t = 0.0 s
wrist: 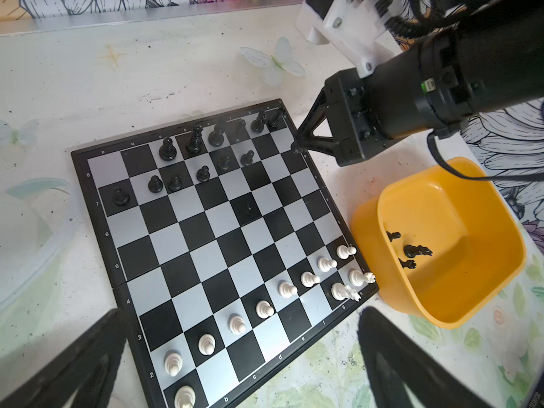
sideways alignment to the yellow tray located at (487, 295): 30.3 cm to the right
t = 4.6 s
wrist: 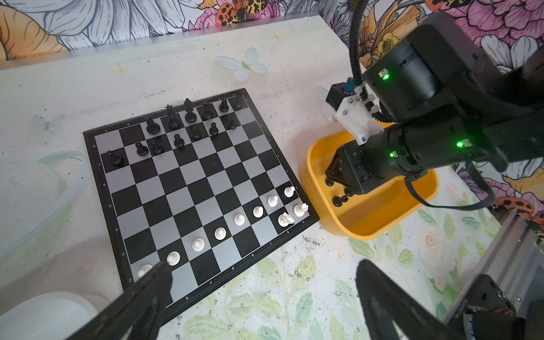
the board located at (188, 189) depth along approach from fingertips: 19.0 cm
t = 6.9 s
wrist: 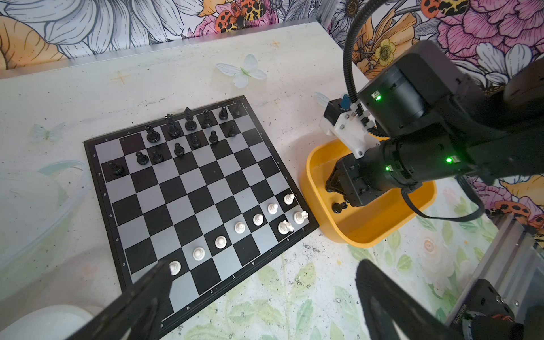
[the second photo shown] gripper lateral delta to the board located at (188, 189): 11.6 cm to the left
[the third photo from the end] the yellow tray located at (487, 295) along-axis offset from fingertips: 14.3 cm
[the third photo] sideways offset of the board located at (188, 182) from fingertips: 12.0 cm to the left
